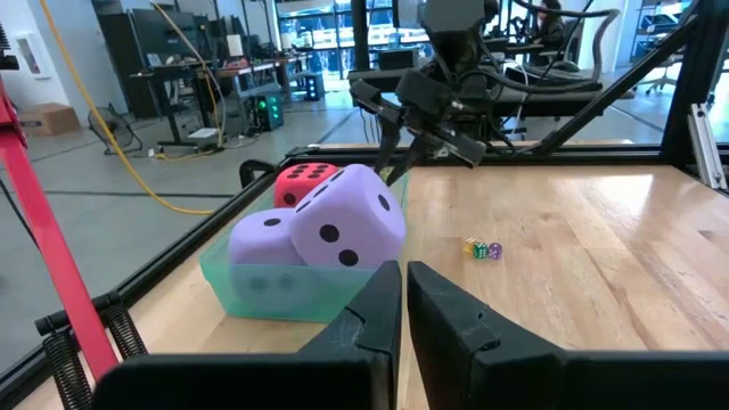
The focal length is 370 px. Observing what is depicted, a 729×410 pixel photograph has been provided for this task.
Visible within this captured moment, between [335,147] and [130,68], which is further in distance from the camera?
[130,68]

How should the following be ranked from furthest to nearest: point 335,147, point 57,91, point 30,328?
point 57,91, point 30,328, point 335,147

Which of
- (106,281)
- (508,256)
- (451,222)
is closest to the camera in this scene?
(508,256)

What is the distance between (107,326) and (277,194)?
0.336 m

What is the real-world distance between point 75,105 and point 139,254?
4.485 m

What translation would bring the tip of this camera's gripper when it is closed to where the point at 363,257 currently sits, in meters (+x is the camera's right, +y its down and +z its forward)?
(-0.013, 0.022, 0.199)

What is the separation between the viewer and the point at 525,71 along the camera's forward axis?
1.126m

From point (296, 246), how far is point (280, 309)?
78 millimetres

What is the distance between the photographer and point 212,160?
3650 millimetres

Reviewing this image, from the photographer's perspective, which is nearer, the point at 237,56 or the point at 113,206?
the point at 113,206

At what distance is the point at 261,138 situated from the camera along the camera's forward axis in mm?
4293

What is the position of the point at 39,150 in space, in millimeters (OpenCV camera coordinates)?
(-4140, -730, 4600)

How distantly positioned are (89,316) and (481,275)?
346 mm

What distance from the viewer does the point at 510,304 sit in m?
0.359

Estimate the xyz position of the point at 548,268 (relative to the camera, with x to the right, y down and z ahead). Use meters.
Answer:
(0.200, 0.066, 0.406)

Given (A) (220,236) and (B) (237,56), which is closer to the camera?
(A) (220,236)

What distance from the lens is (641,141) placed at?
2.419ft

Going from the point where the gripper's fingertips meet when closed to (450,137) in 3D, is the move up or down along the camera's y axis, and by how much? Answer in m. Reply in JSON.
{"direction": "up", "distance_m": 0.101}

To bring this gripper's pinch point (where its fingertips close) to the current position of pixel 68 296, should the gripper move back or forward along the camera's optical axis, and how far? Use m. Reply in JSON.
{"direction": "forward", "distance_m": 0.062}

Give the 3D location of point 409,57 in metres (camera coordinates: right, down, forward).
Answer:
(0.130, -0.469, 1.139)

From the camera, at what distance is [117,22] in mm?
4392

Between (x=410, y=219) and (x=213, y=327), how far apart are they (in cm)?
29.6

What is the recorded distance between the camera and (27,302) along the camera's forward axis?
1755mm

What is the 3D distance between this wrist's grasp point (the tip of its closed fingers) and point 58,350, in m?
0.168

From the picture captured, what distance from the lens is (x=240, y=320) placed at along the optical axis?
0.367 metres

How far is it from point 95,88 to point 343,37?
3.305 metres

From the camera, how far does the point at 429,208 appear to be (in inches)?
22.07
